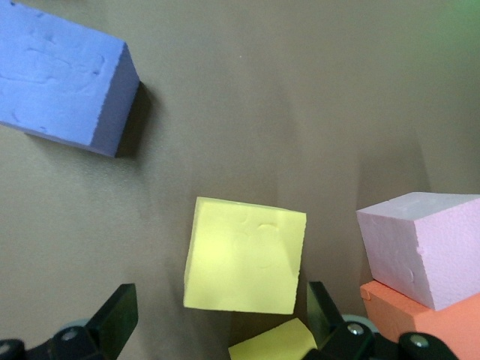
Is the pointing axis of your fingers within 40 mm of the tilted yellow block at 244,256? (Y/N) Y
